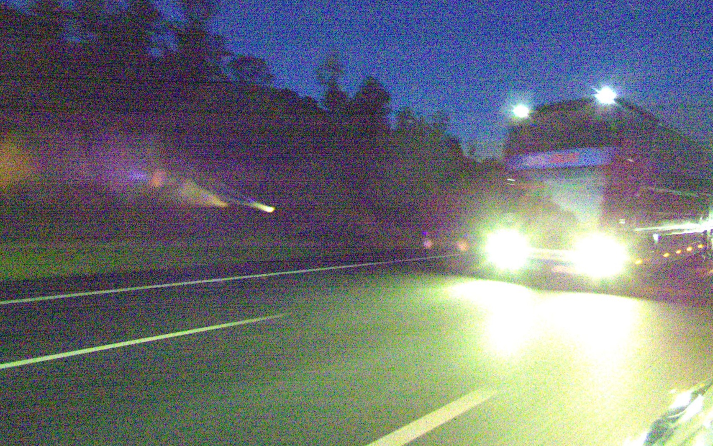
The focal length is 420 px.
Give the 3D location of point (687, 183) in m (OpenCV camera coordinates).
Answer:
(9.19, -1.06, 12.01)

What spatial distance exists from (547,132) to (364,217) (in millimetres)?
12997

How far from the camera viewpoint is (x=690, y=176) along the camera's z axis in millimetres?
12203

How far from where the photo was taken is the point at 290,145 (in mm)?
25994

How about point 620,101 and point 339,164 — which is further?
point 339,164

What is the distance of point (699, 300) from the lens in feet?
25.1

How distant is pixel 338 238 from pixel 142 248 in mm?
8057

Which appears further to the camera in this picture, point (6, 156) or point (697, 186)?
point (6, 156)

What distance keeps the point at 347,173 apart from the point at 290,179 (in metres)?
4.78

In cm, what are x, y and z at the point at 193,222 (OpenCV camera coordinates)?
(-687, -2, 1722)

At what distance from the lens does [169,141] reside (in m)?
21.3

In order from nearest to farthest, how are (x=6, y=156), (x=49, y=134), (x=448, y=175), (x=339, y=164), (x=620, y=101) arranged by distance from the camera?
(x=620, y=101) < (x=6, y=156) < (x=49, y=134) < (x=339, y=164) < (x=448, y=175)

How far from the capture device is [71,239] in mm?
12715

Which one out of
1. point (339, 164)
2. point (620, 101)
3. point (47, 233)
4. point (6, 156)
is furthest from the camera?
point (339, 164)

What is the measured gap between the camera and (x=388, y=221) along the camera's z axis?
2407 cm

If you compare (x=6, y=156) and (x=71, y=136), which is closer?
(x=6, y=156)

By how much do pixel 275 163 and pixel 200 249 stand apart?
40.3ft

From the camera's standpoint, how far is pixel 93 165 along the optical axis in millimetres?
17418

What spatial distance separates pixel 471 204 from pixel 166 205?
72.1ft

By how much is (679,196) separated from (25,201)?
20360mm

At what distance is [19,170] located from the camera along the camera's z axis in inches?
607

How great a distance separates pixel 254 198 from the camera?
20.6 meters

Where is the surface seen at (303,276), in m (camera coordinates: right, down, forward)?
(-1.28, 1.25, 10.09)
